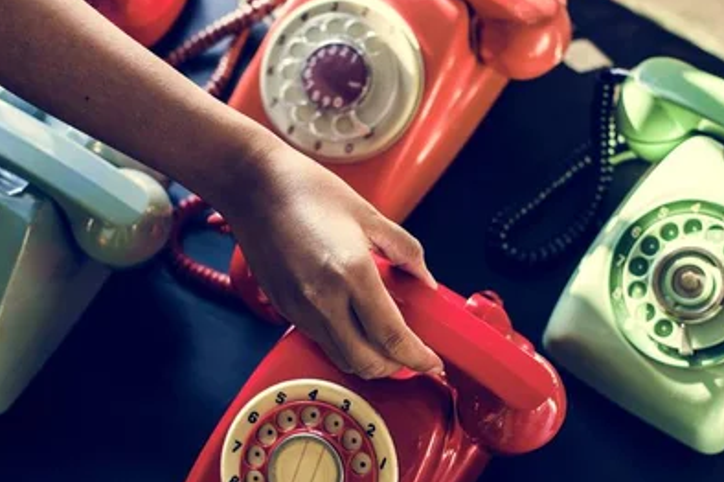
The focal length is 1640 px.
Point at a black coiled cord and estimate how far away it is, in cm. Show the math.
Position in the image: (572, 170)
Edges: (515, 267), (627, 72)
Apparent span = sqrt((627 - 515)^2 + (267 - 72)^2) = 225 px
Physical span ≈ 14.0 cm
Distance = focal length * physical span / apparent span = 1640 * 14.0 / 225 = 102.0 cm
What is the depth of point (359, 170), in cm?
98.8
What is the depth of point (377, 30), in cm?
98.6
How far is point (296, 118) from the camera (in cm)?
99.2
